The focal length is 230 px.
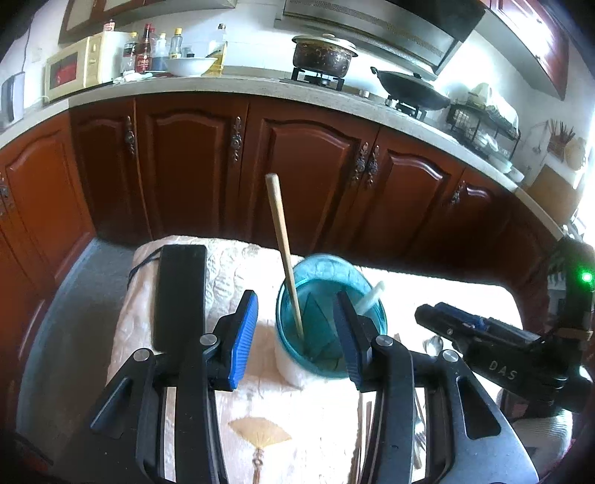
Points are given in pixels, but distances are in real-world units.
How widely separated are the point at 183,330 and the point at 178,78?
26.18 inches

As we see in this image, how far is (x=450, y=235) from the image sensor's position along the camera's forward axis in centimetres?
88.4

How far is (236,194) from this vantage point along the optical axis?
2.536 ft

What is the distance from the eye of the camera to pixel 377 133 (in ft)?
2.025

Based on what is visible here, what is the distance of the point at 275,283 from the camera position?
331 mm

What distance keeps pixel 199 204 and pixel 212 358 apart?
2.658 ft

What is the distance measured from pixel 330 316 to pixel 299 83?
687 millimetres

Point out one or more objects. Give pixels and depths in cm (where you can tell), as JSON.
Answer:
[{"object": "teal divided utensil holder", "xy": [327, 293]}, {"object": "wooden-handled utensil", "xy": [284, 256], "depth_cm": 19.4}, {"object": "white spoon", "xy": [367, 298], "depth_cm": 23.4}]

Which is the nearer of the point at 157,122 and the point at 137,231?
the point at 157,122

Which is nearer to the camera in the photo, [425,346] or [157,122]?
[425,346]

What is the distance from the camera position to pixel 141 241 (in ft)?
2.987

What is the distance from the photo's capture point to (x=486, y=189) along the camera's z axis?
0.710 meters

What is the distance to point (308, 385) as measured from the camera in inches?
9.55

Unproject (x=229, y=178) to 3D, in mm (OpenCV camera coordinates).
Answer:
(-218, -218, 729)

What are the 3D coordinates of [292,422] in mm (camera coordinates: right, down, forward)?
(-3, 217, 217)

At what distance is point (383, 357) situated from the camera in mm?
71

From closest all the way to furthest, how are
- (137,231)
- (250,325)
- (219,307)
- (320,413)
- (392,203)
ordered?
(250,325), (320,413), (219,307), (392,203), (137,231)

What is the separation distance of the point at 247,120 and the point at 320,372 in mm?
657
